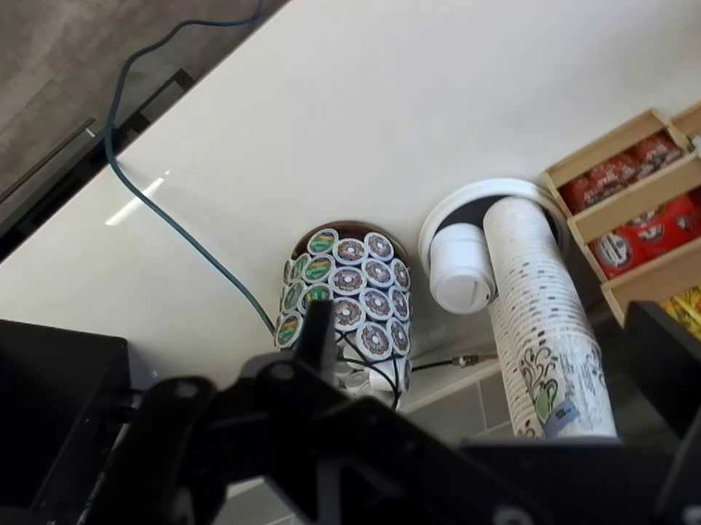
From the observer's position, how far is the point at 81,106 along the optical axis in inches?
58.91

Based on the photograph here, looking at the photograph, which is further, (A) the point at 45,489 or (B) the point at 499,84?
(A) the point at 45,489

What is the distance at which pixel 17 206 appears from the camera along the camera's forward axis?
1595 millimetres

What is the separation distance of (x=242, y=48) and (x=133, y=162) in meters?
0.236

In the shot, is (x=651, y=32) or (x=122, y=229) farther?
(x=122, y=229)

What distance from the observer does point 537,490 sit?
83 mm

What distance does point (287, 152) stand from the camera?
746 millimetres

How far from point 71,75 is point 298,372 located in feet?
5.249

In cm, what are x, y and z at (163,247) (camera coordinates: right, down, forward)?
(-29.4, -2.4, 86.1)

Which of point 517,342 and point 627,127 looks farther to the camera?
point 627,127

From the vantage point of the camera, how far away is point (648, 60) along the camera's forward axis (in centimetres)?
64.1

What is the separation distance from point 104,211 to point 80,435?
14.38 inches

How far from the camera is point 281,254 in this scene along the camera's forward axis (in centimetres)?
85.8

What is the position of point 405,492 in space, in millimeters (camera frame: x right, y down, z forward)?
(8, 33, 77)

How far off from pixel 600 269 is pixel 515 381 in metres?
0.155

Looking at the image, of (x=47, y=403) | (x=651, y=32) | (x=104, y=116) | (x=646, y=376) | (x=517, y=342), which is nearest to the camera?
(x=646, y=376)

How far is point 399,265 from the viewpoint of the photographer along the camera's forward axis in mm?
762

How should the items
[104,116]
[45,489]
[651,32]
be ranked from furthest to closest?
[104,116] > [45,489] > [651,32]

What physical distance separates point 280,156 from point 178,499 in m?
0.696

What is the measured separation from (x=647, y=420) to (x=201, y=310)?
699 mm

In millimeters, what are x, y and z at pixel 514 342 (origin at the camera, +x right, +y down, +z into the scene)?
(173, 85, 558)

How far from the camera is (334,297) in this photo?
0.671 metres

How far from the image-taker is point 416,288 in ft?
2.853
